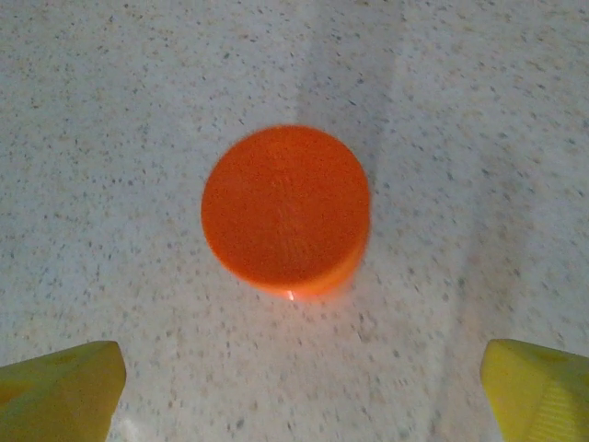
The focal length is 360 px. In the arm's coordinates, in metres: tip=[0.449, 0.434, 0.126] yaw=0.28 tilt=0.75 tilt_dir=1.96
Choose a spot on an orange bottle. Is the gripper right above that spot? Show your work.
Orange bottle: pixel (286, 210)
Where the gripper would land: (321, 344)
Offset right in the image ~ -0.004 m
Offset up in the image ~ 0.040 m
Image right, in the arm's axes = (cos(yaw), sin(yaw)) = (cos(0.28), sin(0.28)) = (0.961, 0.276)
Image up, in the arm's axes = (-sin(yaw), cos(yaw)) = (-0.276, 0.961)
Move = offset right * image right + offset up * image up = -0.004 * (0.961, 0.276) + 0.040 * (-0.276, 0.961) = (-0.015, 0.037) m
New position = tip + move = (0.449, 0.434) + (-0.015, 0.037) = (0.434, 0.471) m
Distance to move = sqrt((-0.015)**2 + 0.037**2) = 0.040 m
Lined up (within 0.02 m)? 0.040 >= 0.02, so no
